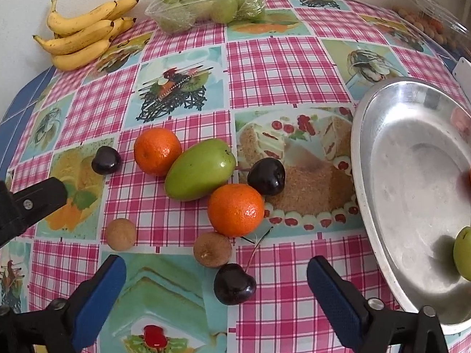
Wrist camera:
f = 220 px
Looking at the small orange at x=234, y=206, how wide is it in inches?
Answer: 1.4 inches
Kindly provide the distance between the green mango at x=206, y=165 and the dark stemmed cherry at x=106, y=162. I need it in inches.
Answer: 4.2 inches
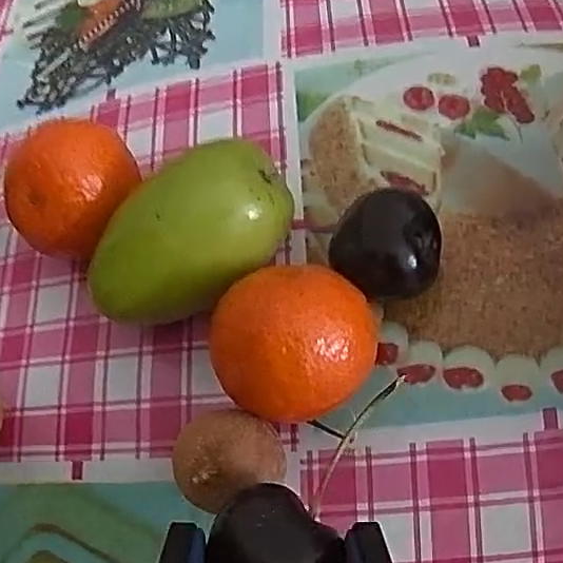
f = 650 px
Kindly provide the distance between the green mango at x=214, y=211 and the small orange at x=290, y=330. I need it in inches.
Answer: 1.4 inches
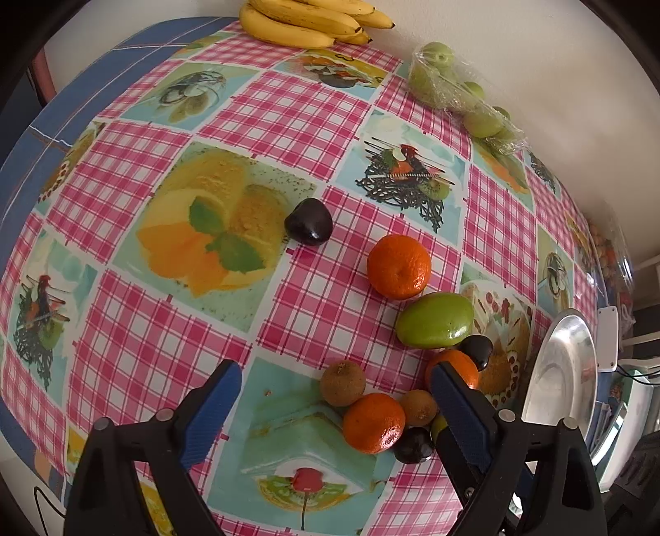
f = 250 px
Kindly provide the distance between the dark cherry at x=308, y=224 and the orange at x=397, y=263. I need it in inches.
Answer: 2.2 inches
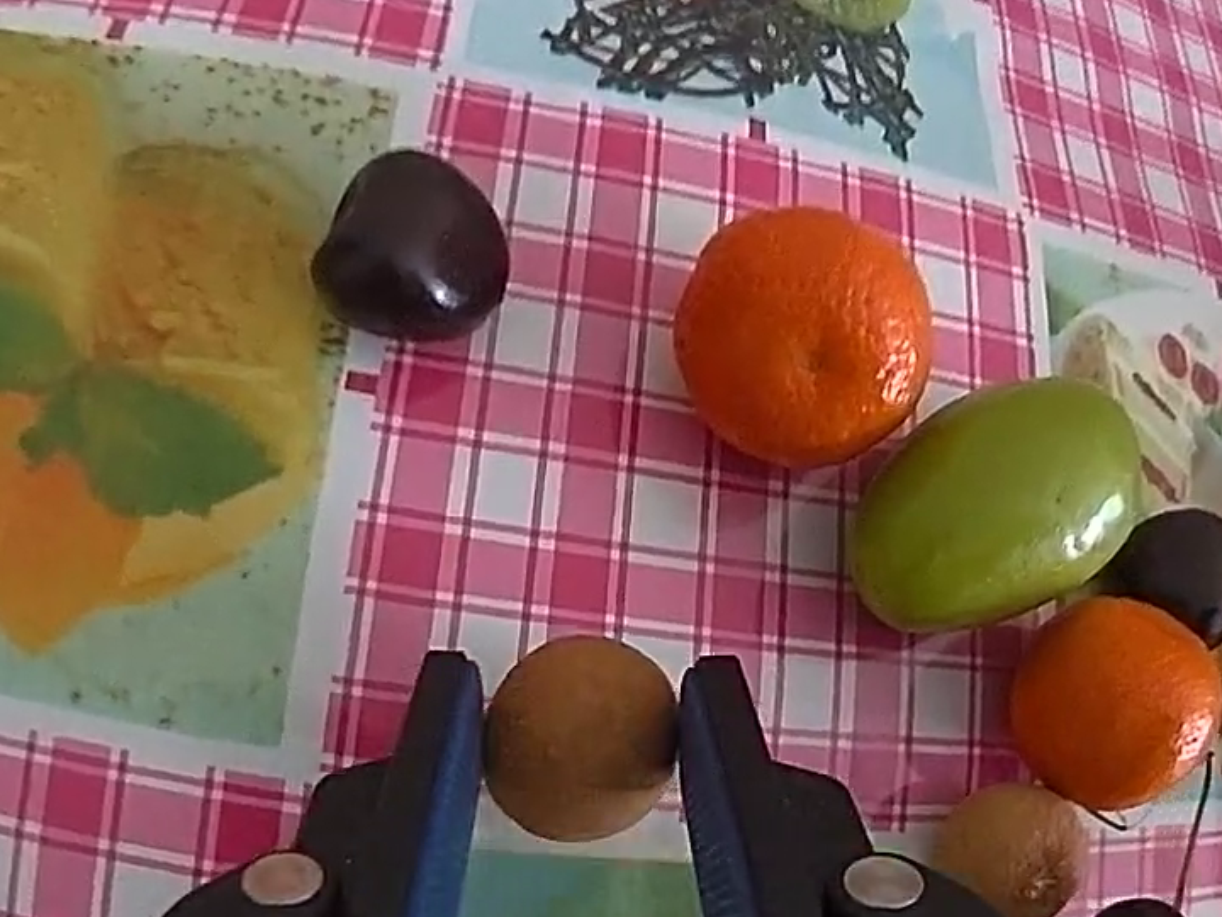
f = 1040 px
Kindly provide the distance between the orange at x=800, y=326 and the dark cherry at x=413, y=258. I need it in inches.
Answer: 2.3 inches
